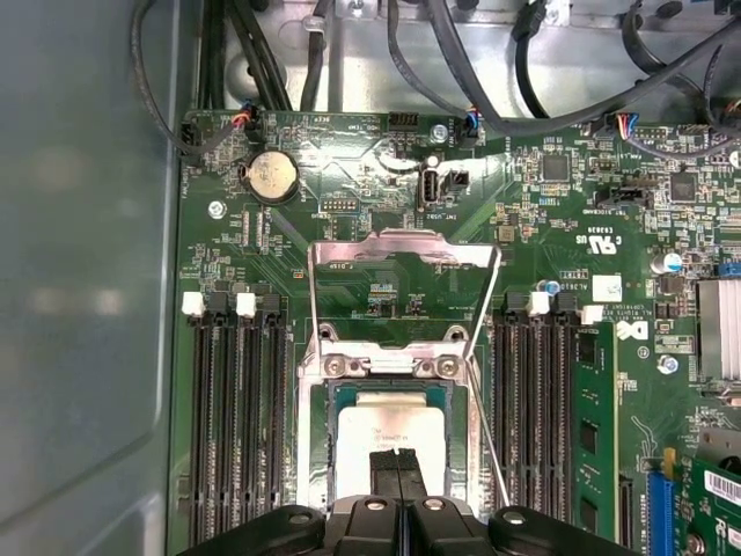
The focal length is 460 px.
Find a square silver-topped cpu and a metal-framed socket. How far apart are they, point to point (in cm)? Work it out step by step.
Square silver-topped cpu: at (394, 421), depth ≈ 18.4 cm
Metal-framed socket: at (349, 366), depth ≈ 18.8 cm
Offset in the image plane ≈ 2.8 cm
Depth offset = 18.8 - 18.4 = 0.4 cm
Distance = √(offset in the image plane² + depth offset²) = √(2.8² + 0.4²) = 2.8 cm
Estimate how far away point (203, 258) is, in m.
0.193
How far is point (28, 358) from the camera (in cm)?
10.8
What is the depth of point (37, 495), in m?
0.113
